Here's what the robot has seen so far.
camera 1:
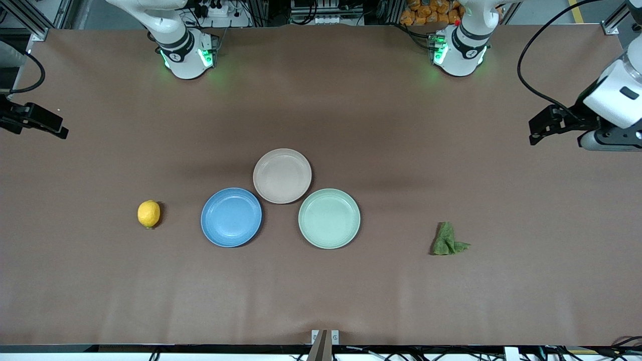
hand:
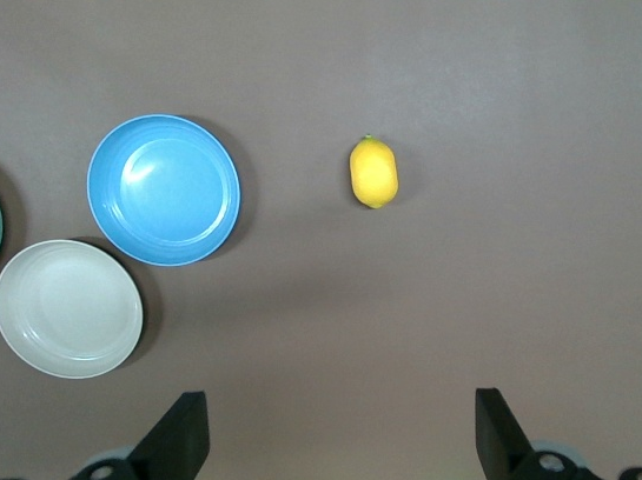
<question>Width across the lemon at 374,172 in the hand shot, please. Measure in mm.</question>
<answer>58 millimetres</answer>
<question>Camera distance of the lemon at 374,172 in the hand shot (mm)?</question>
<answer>556 millimetres</answer>
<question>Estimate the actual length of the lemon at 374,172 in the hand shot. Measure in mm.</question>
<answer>92 millimetres</answer>
